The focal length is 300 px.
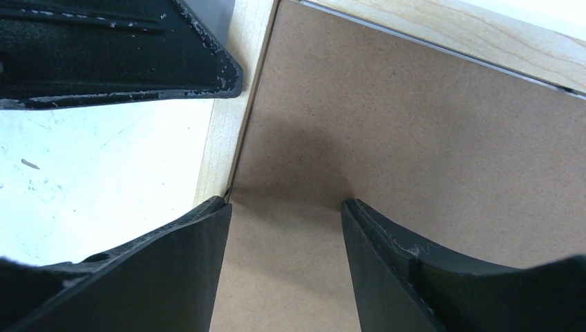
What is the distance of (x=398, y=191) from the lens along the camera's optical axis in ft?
0.473

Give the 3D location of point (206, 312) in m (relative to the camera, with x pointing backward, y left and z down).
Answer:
(-0.112, 0.032, 0.055)

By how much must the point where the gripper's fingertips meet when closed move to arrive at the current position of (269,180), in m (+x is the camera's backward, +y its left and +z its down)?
(-0.005, 0.008, -0.010)

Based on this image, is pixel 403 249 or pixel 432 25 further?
pixel 432 25

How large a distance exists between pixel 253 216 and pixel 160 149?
0.205ft

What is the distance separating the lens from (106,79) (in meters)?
0.095

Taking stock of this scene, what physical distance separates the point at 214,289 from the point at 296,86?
9.4 cm

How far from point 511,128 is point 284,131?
0.321 feet

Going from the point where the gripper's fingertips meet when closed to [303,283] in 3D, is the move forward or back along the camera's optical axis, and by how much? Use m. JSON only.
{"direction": "forward", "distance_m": 0.025}

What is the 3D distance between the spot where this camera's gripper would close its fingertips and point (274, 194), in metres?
0.010

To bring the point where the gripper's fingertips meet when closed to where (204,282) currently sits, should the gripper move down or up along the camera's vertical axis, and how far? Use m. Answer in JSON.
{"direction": "down", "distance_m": 0.025}

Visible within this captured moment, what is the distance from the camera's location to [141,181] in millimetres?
174

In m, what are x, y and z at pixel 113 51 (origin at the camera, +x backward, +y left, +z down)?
(-0.093, 0.055, -0.036)

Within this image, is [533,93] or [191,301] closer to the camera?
[191,301]

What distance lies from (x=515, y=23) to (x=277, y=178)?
0.115 meters

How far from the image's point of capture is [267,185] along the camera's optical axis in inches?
6.14

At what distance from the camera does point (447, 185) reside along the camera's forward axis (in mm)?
139

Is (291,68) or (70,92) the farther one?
(291,68)

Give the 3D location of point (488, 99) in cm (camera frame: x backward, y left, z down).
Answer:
(-12.3, -8.2, -2.7)

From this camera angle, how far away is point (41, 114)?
16.8 cm

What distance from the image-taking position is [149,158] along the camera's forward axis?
16.6 centimetres

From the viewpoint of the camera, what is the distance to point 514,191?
13.5 centimetres

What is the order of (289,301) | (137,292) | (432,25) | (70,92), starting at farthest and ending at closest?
(289,301) > (432,25) > (70,92) > (137,292)

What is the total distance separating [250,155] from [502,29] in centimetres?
11.6

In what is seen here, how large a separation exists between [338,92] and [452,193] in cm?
7.1

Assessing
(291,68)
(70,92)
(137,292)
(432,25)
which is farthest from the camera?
(291,68)

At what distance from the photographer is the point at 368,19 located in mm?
117
